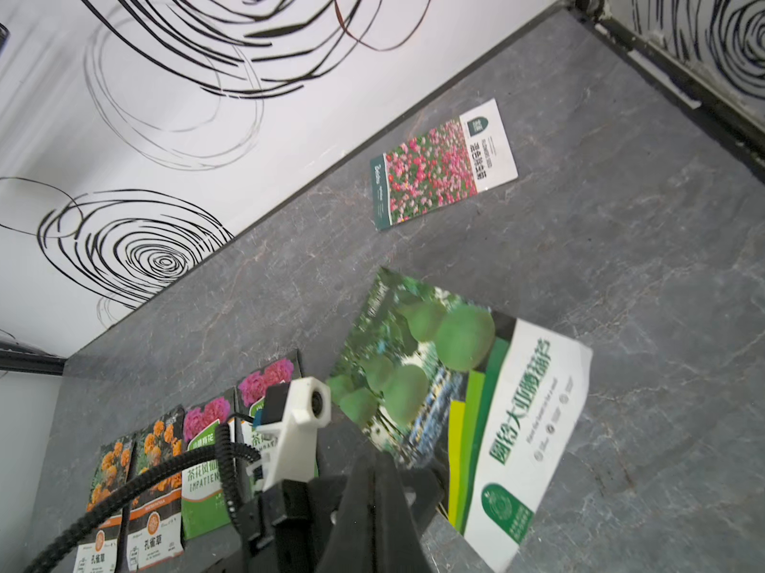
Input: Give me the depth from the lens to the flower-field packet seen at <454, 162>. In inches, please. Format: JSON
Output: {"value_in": 15.3}
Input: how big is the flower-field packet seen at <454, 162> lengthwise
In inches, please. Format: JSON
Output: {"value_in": 6.9}
